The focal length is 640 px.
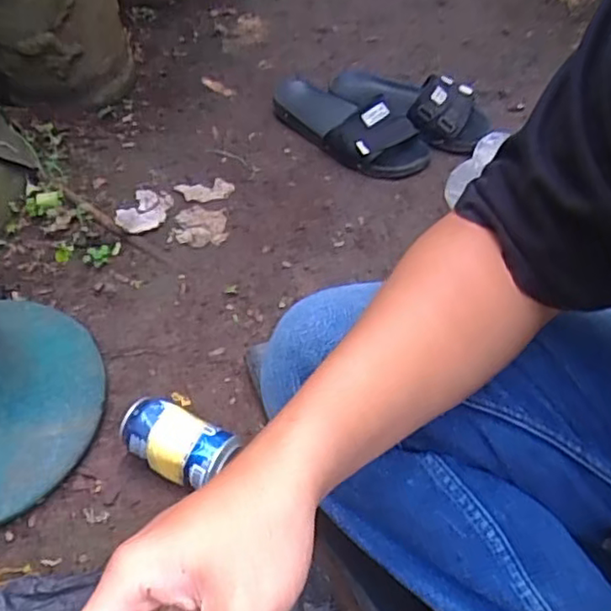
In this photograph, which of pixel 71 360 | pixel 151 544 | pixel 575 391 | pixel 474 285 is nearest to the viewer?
pixel 151 544

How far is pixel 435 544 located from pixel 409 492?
0.142 ft

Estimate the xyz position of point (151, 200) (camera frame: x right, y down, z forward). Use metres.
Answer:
(-0.219, -0.149, 0.909)

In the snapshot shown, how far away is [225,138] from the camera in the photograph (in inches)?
40.21

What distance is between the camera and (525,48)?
1.161 m

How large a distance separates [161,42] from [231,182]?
405 mm

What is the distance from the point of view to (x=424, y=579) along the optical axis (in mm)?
447

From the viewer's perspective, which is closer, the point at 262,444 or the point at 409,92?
the point at 262,444

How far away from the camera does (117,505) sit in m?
0.646

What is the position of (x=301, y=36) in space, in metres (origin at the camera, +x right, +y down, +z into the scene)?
(-0.007, -0.517, 1.228)

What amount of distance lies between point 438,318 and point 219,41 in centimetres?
101.6

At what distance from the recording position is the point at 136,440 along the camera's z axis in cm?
62.1

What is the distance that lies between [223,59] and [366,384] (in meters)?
0.994

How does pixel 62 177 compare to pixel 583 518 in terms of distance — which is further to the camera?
pixel 62 177

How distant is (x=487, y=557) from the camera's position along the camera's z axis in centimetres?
43.3

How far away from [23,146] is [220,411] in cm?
48.7

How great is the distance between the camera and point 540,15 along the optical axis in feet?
4.074

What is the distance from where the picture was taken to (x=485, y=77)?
1.090 meters

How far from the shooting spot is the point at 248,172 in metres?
0.968

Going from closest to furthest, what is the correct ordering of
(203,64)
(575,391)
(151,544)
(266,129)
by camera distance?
(151,544)
(575,391)
(266,129)
(203,64)

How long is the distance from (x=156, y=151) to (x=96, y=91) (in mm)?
142

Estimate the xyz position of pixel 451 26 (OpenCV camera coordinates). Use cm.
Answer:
(28.4, -54.3, 124.4)
